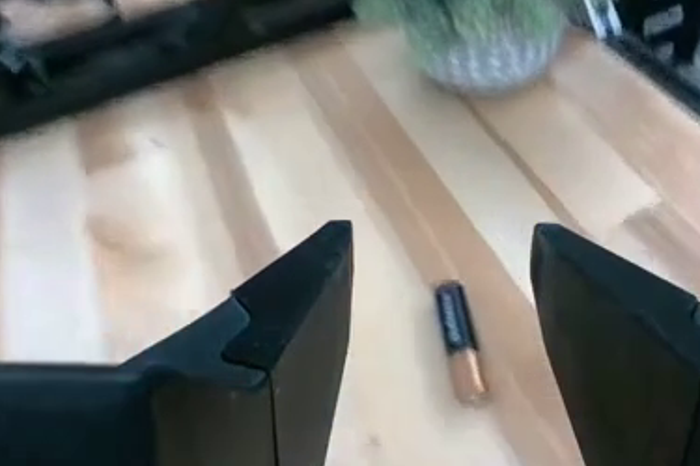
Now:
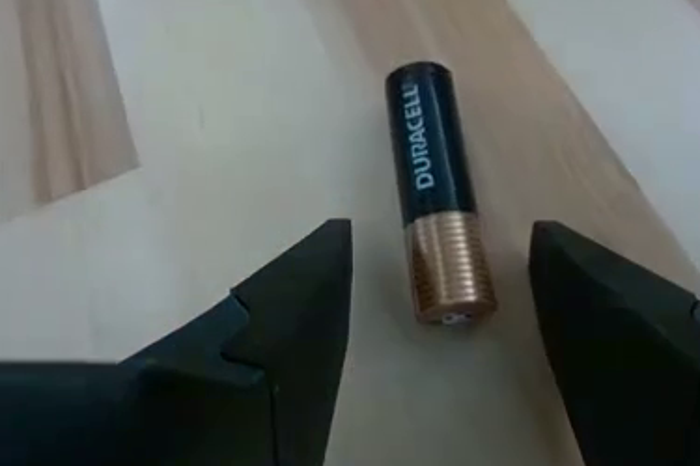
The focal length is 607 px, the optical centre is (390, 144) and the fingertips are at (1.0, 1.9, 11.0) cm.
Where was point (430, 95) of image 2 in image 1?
[455, 298]
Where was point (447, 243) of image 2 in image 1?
[467, 365]
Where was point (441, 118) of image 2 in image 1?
[461, 308]
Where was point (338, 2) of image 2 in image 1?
[404, 248]
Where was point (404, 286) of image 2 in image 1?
[445, 388]
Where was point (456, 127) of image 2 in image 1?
[468, 312]
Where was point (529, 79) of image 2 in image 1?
[502, 287]
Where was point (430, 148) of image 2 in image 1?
[456, 322]
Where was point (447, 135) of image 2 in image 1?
[464, 316]
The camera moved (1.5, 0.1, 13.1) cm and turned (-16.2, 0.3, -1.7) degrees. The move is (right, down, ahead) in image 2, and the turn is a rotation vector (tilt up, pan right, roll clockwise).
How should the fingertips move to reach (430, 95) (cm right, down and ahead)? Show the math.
Match in image 1: (455, 298)
Lens distortion: small
Corrected for the turn = (455, 298) rotated by (16.2, -0.3, 1.7) degrees = (448, 125)
Parallax in y = 125 − 95 = 30 px
Pixels from centre = 125 − 144 = -19 px
Depth = (focal length × move down − pixels from centre × move ahead) / parallax = (607 × 0.1 − (-19) × 13.1) / 30 = (60.7 − (-248.9)) / 30 = 309.6 / 30 = 10.3 cm
Right of the camera = (x − centre x) × depth / focal length = (430 − 390) × 10.3 / 607 = 0.7 cm
Down from the camera = (y − centre y) × depth / focal length = (95 − 144) × 10.3 / 607 = -0.8 cm
From the fingertips = (right, down, depth) − fingertips = (0.7, -0.8, 10.3) − (1.0, 1.9, 11.0) = (-0.3, -2.7, -0.7) cm
Between the fingers? no
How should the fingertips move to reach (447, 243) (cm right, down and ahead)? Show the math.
Match in image 1: (467, 365)
Lens distortion: small
Corrected for the turn = (467, 365) rotated by (16.2, -0.3, 1.7) degrees = (456, 186)
Parallax in y = 186 − 243 = -57 px
Pixels from centre = 186 − 144 = 42 px
Depth = (focal length × move down − pixels from centre × move ahead) / parallax = (607 × 0.1 − 42 × 13.1) / (-57) = (60.7 − 550.2) / (-57) = -489.5 / (-57) = 8.6 cm
Right of the camera = (x − centre x) × depth / focal length = (447 − 390) × 8.6 / 607 = 0.8 cm
Down from the camera = (y − centre y) × depth / focal length = (243 − 144) × 8.6 / 607 = 1.4 cm
From the fingertips = (right, down, depth) − fingertips = (0.8, 1.4, 8.6) − (1.0, 1.9, 11.0) = (-0.2, -0.5, -2.4) cm
Between the fingers? maybe
